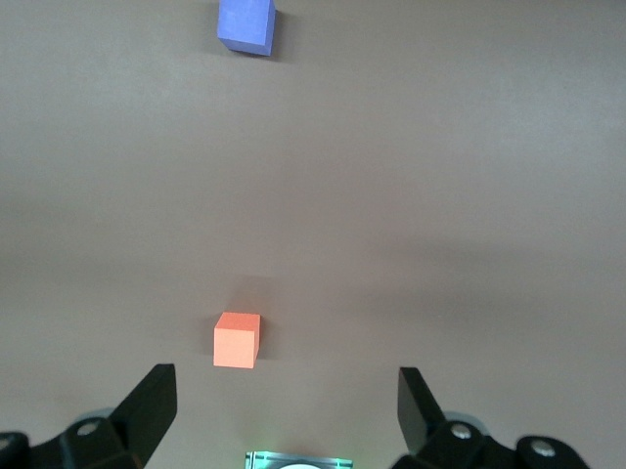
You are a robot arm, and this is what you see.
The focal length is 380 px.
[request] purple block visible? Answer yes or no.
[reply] Yes
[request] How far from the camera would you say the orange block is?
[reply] Approx. 565 millimeters
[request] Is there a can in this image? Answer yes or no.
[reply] No
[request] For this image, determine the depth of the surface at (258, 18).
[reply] Approx. 453 millimeters
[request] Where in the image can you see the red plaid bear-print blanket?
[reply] Red plaid bear-print blanket not found
